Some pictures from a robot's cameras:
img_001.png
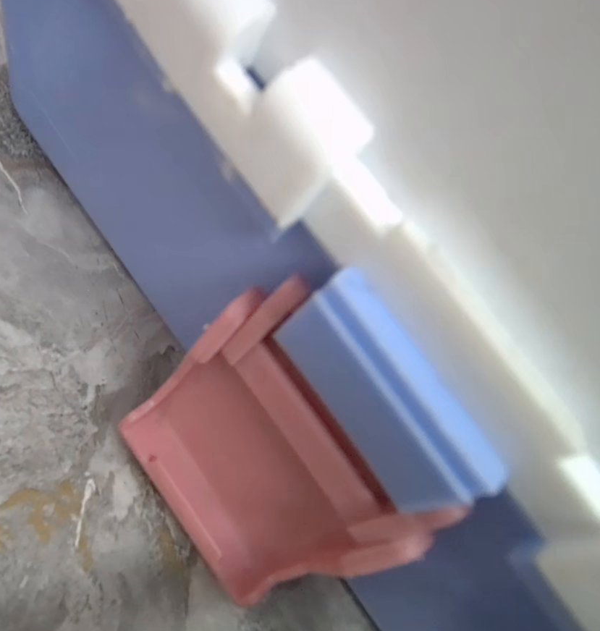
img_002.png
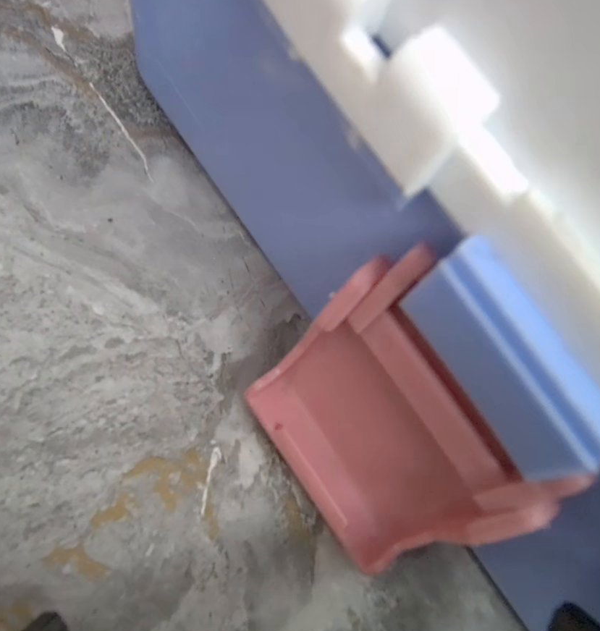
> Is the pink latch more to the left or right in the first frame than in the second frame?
left
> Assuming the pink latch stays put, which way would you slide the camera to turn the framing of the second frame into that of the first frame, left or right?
right
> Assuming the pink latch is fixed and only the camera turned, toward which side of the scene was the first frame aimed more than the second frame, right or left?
right
